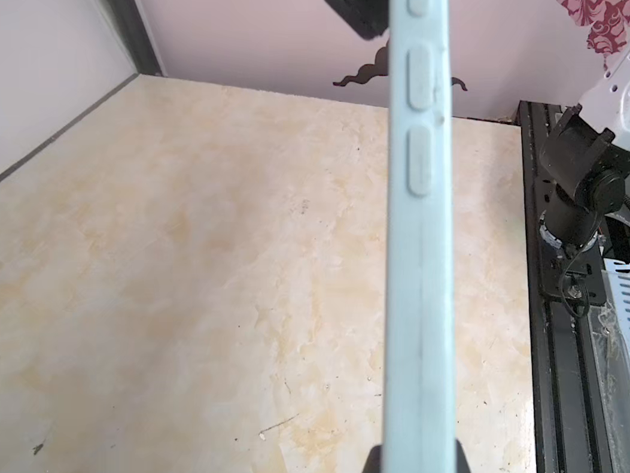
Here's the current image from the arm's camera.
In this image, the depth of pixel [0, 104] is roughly 0.691 metres.
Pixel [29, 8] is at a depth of 0.719 metres.
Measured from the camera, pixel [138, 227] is 0.559 metres away.
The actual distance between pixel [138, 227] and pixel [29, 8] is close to 0.403 metres.
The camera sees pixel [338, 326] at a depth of 0.422 metres.
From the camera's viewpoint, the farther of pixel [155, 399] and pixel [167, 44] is pixel [167, 44].
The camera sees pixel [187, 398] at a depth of 0.399 metres.
